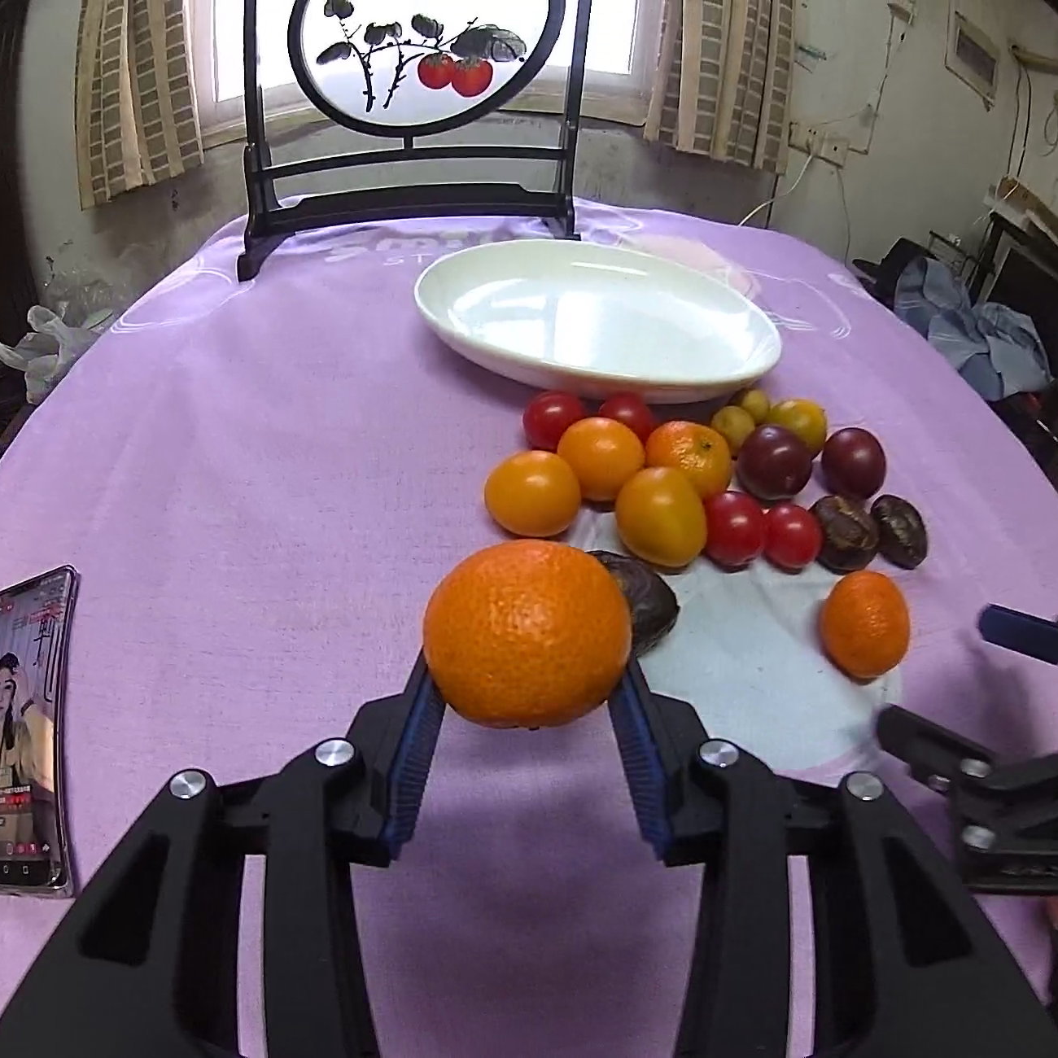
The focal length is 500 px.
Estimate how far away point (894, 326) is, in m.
0.44
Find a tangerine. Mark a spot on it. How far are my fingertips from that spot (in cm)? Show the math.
Where the fingertips would meet: pixel (523, 665), depth ≈ 13.1 cm
Tangerine: pixel (530, 626), depth ≈ 9.1 cm
Ahead = object depth − fingertip depth = 9.1 − 13.1 = -4.0 cm
Right of the fingertips ≈ 0.1 cm
Down from the fingertips ≈ -1.8 cm
Straight-line distance = √(ahead² + right² + down²) = √((-4.0)² + 0.1² + (-1.8)²) = 4.4 cm
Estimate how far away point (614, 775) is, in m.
0.15
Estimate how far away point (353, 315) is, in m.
0.33
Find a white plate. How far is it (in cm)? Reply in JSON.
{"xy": [553, 313], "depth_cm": 33.8}
